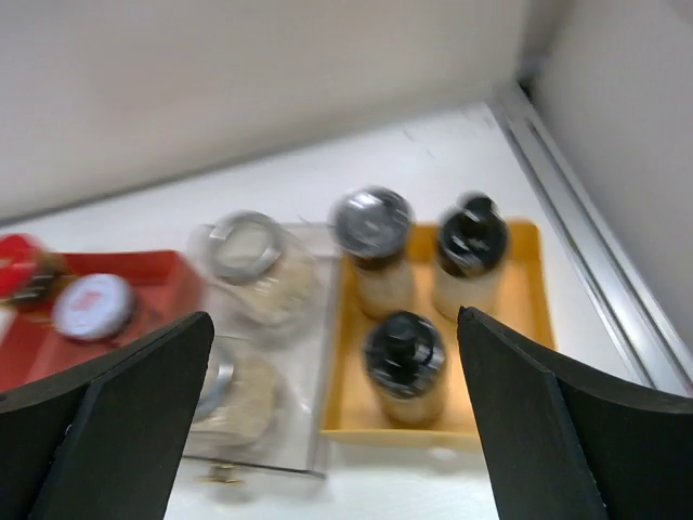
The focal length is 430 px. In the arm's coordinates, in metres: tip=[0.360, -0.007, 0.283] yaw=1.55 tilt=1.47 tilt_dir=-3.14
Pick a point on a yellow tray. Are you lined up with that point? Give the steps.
Yellow tray: at (354, 419)
Going straight down, the gripper lands at: (394, 442)
Offset right in the image ≈ -0.038 m
Offset up in the image ≈ 0.030 m
Image right, in the arm's axes = (cos(yaw), sin(yaw)) = (cos(1.55), sin(1.55)) = (0.021, 1.000)
Image up, in the arm's axes = (-sin(yaw), cos(yaw)) = (-1.000, 0.021)
Move = offset right × image right + offset up × image up = -0.038 × (0.021, 1.000) + 0.030 × (-1.000, 0.021) = (-0.031, -0.037) m
Target = tip + move = (0.360, -0.007) + (-0.031, -0.037) = (0.329, -0.044) m
Distance to move = √((-0.031)² + (-0.037)²) = 0.048 m
Lined up (within 0.02 m)? 0.048 ≥ 0.02, so no
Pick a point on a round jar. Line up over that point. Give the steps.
Round jar: at (405, 358)
Going straight down, the gripper lands at: (394, 442)
Offset right in the image ≈ 0.017 m
Offset up in the image ≈ 0.038 m
Image right, in the arm's axes = (cos(yaw), sin(yaw)) = (cos(1.55), sin(1.55)) = (0.021, 1.000)
Image up, in the arm's axes = (-sin(yaw), cos(yaw)) = (-1.000, 0.021)
Move = offset right × image right + offset up × image up = 0.017 × (0.021, 1.000) + 0.038 × (-1.000, 0.021) = (-0.038, 0.018) m
Target = tip + move = (0.360, -0.007) + (-0.038, 0.018) = (0.322, 0.011) m
Distance to move = √((-0.038)² + 0.018²) = 0.042 m
Lined up to begin with (within 0.02 m)? 0.042 ≥ 0.02, so no
